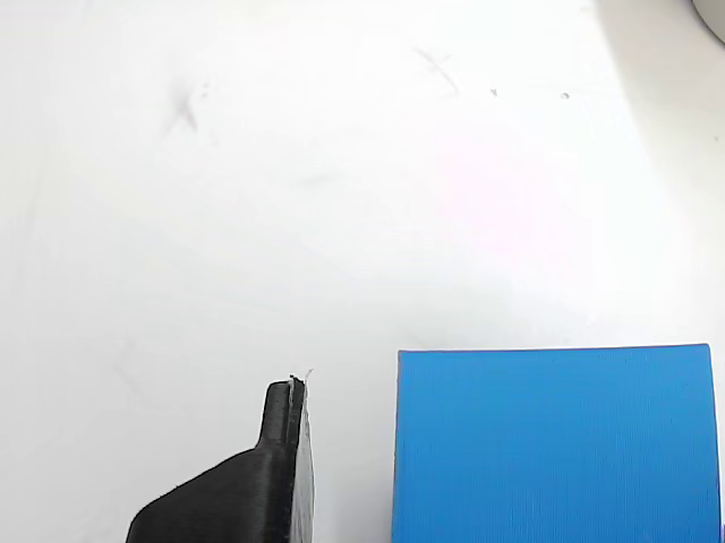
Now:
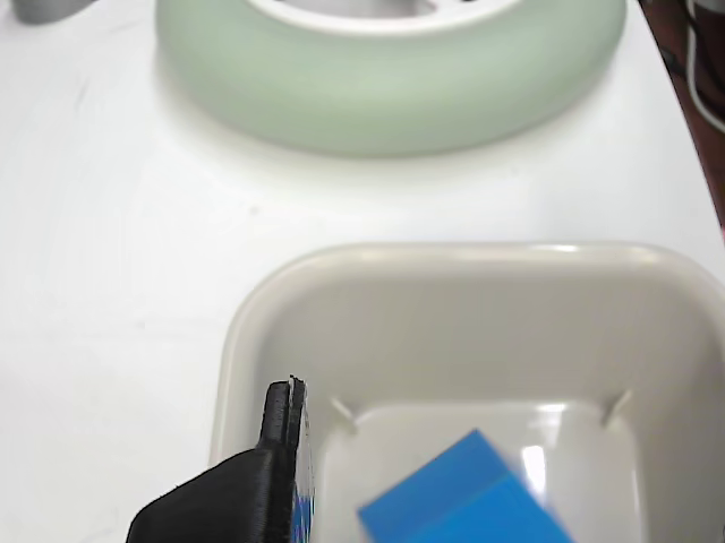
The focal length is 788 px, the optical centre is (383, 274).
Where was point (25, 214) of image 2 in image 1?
out of view
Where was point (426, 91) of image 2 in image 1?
out of view
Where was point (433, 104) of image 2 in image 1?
out of view
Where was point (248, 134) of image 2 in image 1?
out of view
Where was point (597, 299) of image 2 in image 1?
out of view
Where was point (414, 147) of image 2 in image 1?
out of view
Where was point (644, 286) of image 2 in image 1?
out of view
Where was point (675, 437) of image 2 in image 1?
out of view
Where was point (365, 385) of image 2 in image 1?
out of view
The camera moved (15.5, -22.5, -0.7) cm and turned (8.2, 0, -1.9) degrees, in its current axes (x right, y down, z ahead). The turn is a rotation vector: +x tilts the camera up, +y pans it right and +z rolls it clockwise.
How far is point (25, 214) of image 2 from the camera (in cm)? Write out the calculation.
Match in image 1: out of view, so can't triangulate
Estimated depth ~ 42.9 cm
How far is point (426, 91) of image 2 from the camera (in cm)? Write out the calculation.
Match in image 1: out of view, so can't triangulate
Estimated depth ~ 42.0 cm
